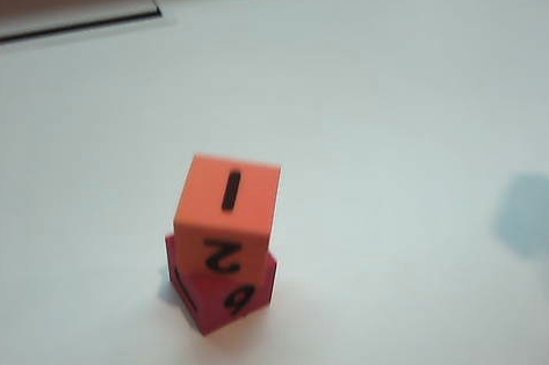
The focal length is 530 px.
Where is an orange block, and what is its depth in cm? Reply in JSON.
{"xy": [223, 217], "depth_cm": 27.1}
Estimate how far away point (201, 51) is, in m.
0.532
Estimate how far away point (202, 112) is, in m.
0.472
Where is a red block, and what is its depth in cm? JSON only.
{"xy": [216, 300], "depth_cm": 31.1}
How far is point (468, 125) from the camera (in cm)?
48.5
